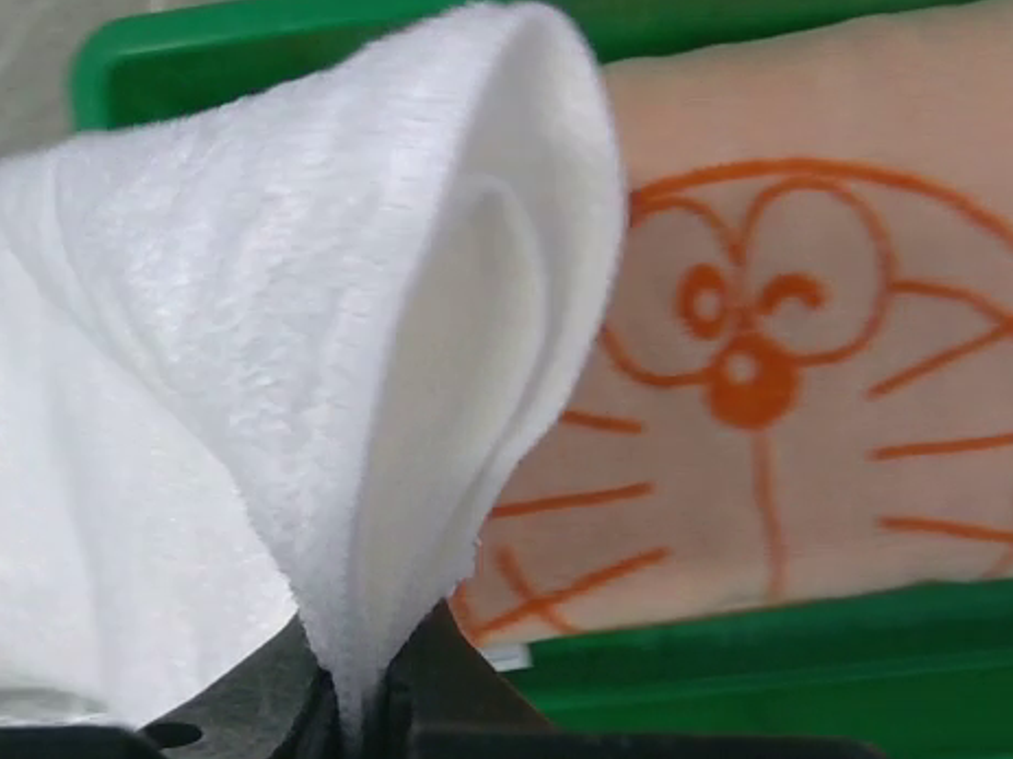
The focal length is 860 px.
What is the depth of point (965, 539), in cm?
27.0
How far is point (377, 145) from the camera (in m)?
0.117
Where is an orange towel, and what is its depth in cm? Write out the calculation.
Position in the image: (836, 396)
Edges: (742, 46), (815, 596)
Size in pixels = sqrt((815 - 742)^2 + (596 - 46)^2) = 555 px
Physical size ≈ 17.3 cm
Depth = focal length * physical size / size in pixels = 860 * 17.3 / 555 = 26.8 cm
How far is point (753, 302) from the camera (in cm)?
26.6
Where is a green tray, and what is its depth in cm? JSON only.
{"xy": [968, 679], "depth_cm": 27.9}
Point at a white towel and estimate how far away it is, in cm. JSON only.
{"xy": [49, 416], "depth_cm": 26.0}
